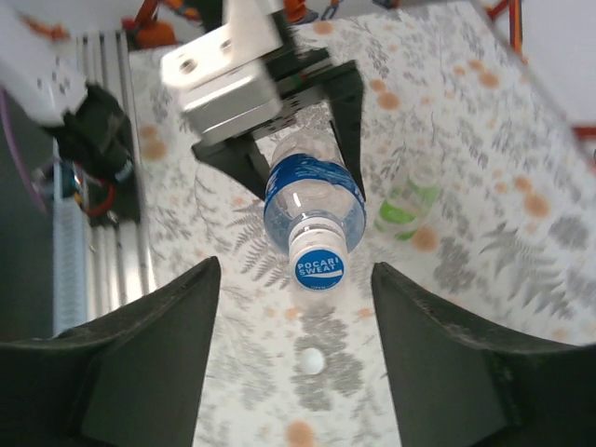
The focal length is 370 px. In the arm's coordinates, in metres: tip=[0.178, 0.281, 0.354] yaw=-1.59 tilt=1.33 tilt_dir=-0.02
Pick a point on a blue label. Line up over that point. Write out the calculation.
Blue label: pixel (319, 267)
Going straight down, the gripper lands at: (287, 360)
Offset right in the image ≈ 0.013 m
Offset up in the image ≈ 0.011 m
Image right, in the arm's axes = (cos(yaw), sin(yaw)) = (cos(-1.59), sin(-1.59)) = (-0.019, -1.000)
Image up, in the arm's axes = (-sin(yaw), cos(yaw)) = (1.000, -0.019)
Move = offset right · image right + offset up · image up = 0.013 · (-0.019, -1.000) + 0.011 · (1.000, -0.019) = (0.011, -0.013) m
Target = tip + move = (0.178, 0.281) + (0.011, -0.013) = (0.189, 0.268) m
Length of the move = √(0.011² + (-0.013)²) = 0.017 m
Already lined up (within 0.02 m)? 0.017 < 0.02, so yes
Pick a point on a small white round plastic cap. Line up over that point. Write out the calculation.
Small white round plastic cap: pixel (319, 249)
Going straight down, the gripper lands at: (287, 360)
Offset right in the image ≈ 0.012 m
Offset up in the image ≈ 0.019 m
Image right, in the arm's axes = (cos(yaw), sin(yaw)) = (cos(-1.59), sin(-1.59)) = (-0.019, -1.000)
Image up, in the arm's axes = (-sin(yaw), cos(yaw)) = (1.000, -0.019)
Move = offset right · image right + offset up · image up = 0.012 · (-0.019, -1.000) + 0.019 · (1.000, -0.019) = (0.019, -0.012) m
Target = tip + move = (0.178, 0.281) + (0.019, -0.012) = (0.197, 0.269) m
Length of the move = √(0.019² + (-0.012)²) = 0.022 m
Already lined up (within 0.02 m)? 0.022 ≥ 0.02, so no
